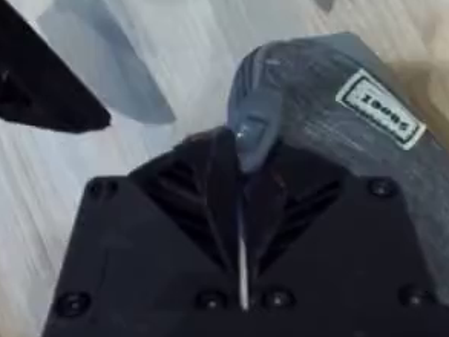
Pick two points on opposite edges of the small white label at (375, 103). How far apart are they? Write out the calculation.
True span ≈ 3.5 cm
Opposite edges: (346, 82), (420, 137)
Span in the image = √((420 - 346)² + (137 - 82)²) = 92 px
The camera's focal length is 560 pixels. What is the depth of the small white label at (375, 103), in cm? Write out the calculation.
Distance from the camera = focal length · true span / span in the image = 560 · 3.5 / 92 = 21.3 cm
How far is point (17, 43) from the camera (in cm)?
22.4
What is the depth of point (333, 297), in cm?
12.6
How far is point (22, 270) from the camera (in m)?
0.34
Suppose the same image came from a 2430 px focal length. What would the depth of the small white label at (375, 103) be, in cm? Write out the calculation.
Distance from the camera = focal length · true span / span in the image = 2430 · 3.5 / 92 = 92.4 cm
